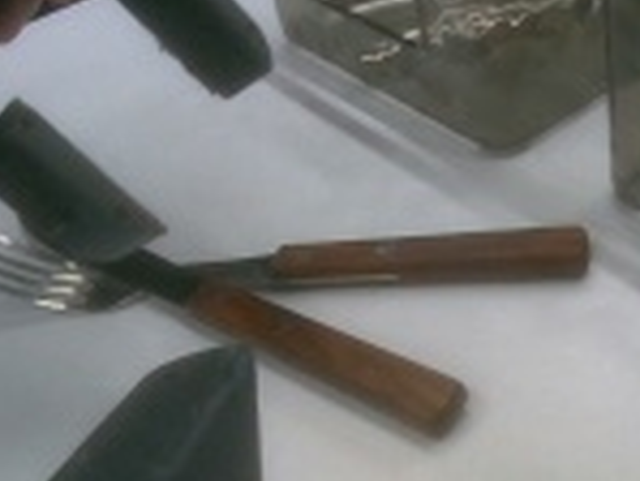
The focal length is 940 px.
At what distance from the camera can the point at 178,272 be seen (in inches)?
12.02

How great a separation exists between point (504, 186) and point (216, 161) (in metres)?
0.114

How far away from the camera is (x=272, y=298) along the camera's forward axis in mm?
299

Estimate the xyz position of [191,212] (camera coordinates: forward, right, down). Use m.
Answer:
(0.346, -0.044, -0.009)

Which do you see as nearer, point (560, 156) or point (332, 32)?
point (560, 156)

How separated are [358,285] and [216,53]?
8.0 centimetres

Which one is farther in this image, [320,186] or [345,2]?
[345,2]

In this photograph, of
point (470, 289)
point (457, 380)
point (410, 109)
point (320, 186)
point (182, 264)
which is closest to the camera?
point (457, 380)

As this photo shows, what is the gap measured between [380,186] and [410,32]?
55 mm

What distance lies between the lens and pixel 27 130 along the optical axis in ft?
0.707

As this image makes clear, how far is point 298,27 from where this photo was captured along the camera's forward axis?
16.12 inches

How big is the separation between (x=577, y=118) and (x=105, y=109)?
0.655 feet

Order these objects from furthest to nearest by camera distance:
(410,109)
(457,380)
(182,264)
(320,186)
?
(410,109) > (320,186) > (182,264) > (457,380)

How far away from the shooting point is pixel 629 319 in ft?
0.835

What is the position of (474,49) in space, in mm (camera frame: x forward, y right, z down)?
(304, 50, -61)

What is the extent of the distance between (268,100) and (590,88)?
0.431 ft

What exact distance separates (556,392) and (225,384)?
16.6 centimetres

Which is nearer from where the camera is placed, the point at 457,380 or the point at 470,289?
the point at 457,380

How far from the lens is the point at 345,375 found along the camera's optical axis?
253mm

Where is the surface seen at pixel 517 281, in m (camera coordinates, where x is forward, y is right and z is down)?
(0.278, 0.060, 0.012)

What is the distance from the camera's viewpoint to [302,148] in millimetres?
361

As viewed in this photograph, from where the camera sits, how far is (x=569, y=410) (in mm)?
235

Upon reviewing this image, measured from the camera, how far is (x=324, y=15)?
384 millimetres
